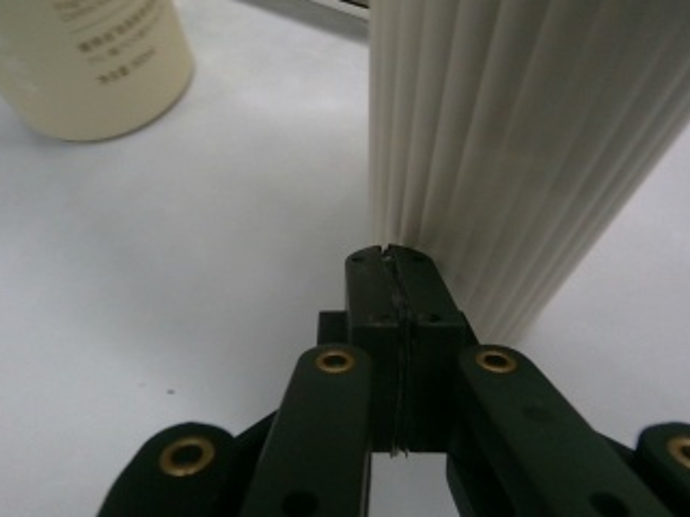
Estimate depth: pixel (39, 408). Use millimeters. About 138 mm.
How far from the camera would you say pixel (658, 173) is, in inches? About 6.7 in.
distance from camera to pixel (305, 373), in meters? About 0.069 m.
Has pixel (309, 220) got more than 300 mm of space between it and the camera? No.
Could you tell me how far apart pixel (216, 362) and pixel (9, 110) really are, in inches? About 6.3 in.
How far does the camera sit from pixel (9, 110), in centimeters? About 20.5 cm.
